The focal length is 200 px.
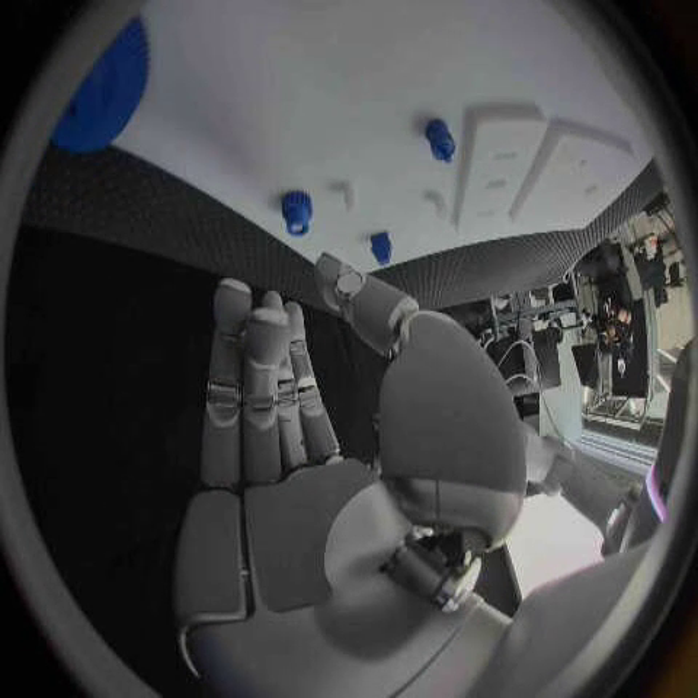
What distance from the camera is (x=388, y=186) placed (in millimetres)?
125

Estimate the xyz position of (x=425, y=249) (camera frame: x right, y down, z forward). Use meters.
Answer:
(0.103, -0.099, 0.221)

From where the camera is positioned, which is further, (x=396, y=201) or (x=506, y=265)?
(x=506, y=265)

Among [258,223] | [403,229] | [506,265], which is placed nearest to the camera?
[258,223]

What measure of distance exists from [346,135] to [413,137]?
4.0cm

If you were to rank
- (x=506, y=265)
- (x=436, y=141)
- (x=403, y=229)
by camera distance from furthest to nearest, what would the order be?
(x=506, y=265) → (x=403, y=229) → (x=436, y=141)

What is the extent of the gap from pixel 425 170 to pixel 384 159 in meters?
0.033

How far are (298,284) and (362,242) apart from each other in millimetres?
123

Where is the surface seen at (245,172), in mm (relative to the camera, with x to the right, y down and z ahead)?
(-60, -86, 93)

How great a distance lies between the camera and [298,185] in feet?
0.373

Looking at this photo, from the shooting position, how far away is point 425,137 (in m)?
0.084

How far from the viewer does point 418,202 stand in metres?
0.142

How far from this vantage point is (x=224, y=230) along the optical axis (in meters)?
0.138

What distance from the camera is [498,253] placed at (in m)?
0.235

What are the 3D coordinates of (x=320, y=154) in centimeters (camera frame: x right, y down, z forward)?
(-1.3, -9.2, 9.4)

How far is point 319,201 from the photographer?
0.432ft

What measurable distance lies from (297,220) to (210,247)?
102mm

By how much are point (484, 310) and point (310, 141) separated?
1491 millimetres

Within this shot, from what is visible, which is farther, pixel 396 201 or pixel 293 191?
pixel 396 201

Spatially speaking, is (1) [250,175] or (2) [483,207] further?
(2) [483,207]

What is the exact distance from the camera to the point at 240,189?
104mm

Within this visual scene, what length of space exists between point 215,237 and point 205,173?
0.069 m

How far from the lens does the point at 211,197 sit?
10.2 centimetres
